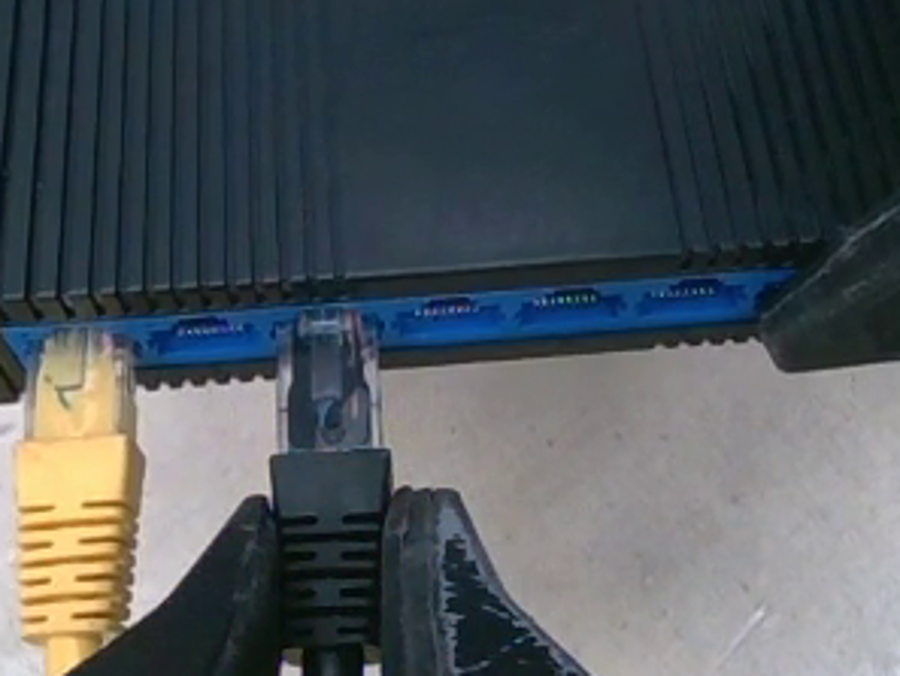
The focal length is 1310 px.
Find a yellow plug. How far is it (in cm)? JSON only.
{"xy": [74, 453], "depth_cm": 14.4}
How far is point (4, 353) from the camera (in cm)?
15.3
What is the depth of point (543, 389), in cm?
25.7
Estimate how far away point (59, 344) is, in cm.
14.9
